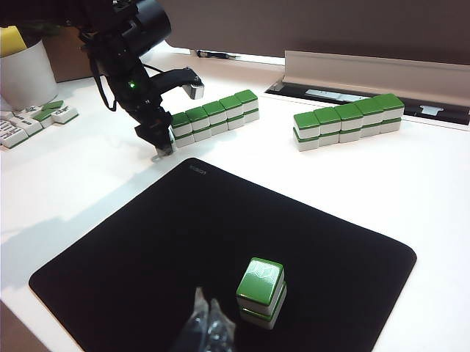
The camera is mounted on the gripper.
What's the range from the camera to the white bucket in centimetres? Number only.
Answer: 76
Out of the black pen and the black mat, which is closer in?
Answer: black mat
